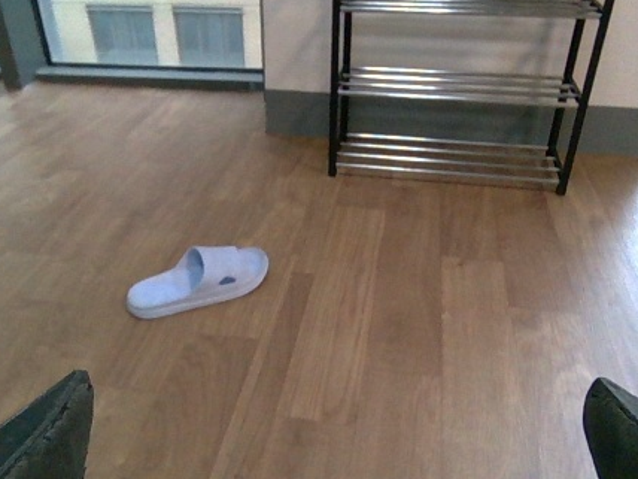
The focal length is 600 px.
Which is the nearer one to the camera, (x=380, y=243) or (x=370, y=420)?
(x=370, y=420)

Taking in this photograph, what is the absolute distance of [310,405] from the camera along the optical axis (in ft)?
2.436

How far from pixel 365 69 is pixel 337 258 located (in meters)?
0.554

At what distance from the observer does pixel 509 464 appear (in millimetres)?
675

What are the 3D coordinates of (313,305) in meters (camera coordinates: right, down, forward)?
(-0.008, 0.101, 0.909)

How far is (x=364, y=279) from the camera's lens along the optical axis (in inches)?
38.11

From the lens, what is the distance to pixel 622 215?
1171 mm

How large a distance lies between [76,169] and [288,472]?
0.925 meters

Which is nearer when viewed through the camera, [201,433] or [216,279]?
[201,433]

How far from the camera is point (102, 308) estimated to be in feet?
2.928

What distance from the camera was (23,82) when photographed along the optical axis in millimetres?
1816

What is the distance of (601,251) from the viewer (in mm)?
1055

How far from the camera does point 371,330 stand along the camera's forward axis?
2.825ft

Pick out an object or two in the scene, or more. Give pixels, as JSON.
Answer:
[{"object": "shoe rack", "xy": [470, 3]}]

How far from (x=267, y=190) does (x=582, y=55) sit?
73.1 cm

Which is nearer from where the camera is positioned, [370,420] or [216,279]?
[370,420]

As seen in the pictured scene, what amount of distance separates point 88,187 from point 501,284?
0.841m

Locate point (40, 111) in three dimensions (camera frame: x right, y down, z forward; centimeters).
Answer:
(-77.1, -35.6, 161.7)
